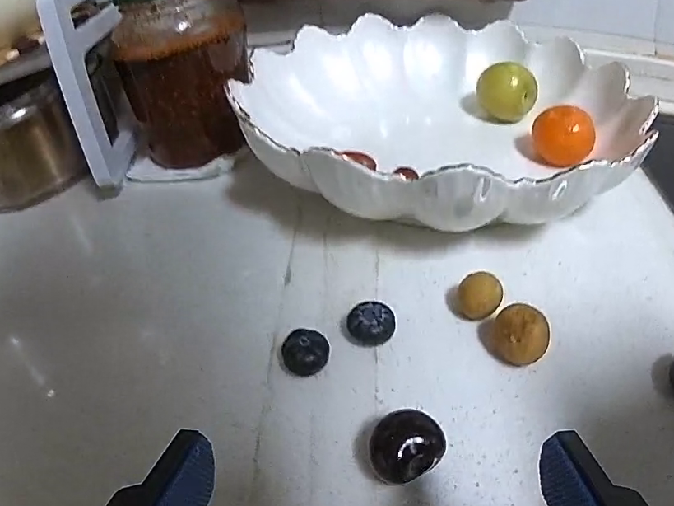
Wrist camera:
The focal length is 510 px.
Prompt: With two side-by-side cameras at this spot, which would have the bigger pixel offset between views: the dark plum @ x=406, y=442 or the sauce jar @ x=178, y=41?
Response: the dark plum

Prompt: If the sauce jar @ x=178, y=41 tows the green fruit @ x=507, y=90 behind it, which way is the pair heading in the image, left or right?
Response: left

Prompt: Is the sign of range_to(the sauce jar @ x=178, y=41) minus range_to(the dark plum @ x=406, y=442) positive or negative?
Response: positive

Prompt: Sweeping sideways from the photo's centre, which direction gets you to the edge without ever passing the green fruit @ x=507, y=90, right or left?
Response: left

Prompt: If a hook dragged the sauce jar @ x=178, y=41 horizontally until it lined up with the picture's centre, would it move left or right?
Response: right

